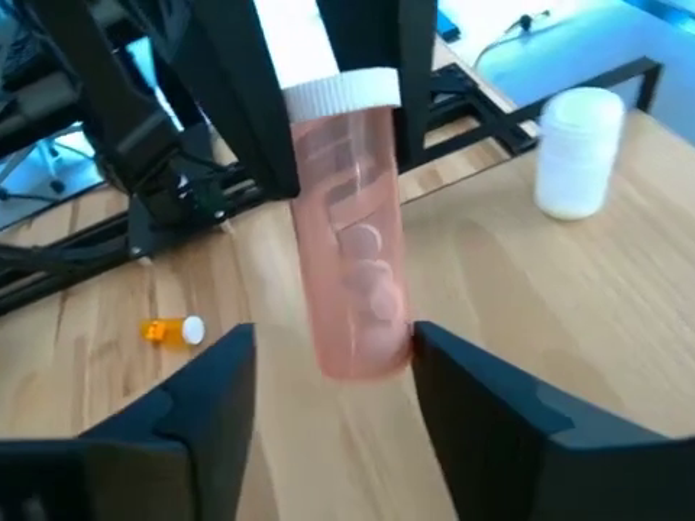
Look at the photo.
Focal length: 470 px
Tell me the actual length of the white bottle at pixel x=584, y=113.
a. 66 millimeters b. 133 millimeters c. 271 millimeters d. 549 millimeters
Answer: a
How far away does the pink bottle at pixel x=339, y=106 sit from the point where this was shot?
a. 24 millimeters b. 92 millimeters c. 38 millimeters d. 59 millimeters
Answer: b
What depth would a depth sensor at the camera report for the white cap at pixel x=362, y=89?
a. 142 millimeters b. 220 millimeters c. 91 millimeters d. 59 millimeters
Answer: c
